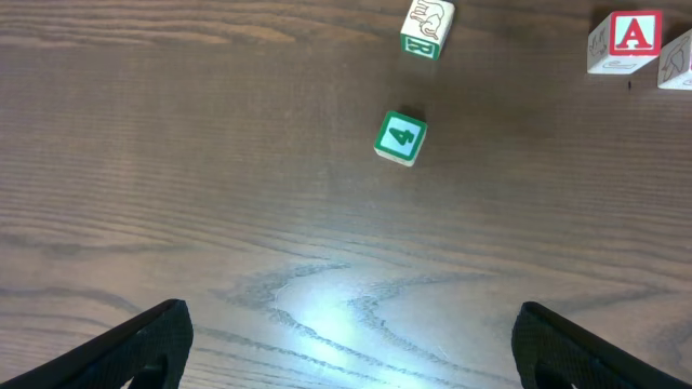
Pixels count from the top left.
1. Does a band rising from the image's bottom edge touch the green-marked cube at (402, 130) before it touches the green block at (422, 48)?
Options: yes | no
yes
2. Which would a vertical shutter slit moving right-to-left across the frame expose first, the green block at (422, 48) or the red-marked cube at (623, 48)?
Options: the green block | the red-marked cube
the red-marked cube
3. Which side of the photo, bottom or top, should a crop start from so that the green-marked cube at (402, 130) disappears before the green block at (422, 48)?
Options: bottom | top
bottom
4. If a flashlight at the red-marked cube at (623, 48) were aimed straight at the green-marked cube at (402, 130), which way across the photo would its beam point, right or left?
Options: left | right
left
